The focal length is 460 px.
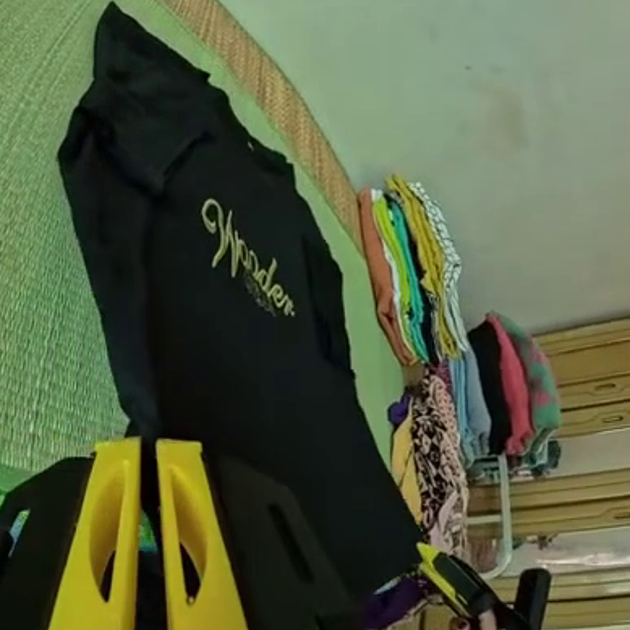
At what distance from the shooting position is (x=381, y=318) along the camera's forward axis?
142.9 centimetres

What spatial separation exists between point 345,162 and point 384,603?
1392 mm

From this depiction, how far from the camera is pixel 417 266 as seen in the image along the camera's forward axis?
142.7 centimetres

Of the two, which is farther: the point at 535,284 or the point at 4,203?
the point at 535,284

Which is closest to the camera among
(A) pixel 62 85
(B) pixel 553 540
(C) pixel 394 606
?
(A) pixel 62 85

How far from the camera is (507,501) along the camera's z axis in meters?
2.052

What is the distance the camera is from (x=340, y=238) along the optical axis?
129.9 cm

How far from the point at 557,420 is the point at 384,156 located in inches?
48.56

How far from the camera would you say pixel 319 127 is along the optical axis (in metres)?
1.485

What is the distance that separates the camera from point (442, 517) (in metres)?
1.207

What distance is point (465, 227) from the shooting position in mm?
1936

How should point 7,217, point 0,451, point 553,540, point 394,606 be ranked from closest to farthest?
1. point 0,451
2. point 7,217
3. point 394,606
4. point 553,540

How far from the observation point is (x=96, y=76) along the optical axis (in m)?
0.501

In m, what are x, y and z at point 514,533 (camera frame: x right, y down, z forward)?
(1.110, 1.015, 2.167)

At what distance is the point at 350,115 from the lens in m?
1.466

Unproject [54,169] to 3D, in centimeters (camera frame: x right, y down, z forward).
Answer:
(-24.0, -16.1, 40.3)

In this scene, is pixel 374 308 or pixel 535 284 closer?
pixel 374 308

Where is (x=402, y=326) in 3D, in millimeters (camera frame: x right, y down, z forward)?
(271, 27, 1461)

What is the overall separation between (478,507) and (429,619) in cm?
65.1

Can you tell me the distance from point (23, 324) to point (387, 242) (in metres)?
1.306

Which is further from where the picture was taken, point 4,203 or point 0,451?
point 4,203

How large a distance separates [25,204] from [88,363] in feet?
0.522

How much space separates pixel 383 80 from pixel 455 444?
110.2 centimetres
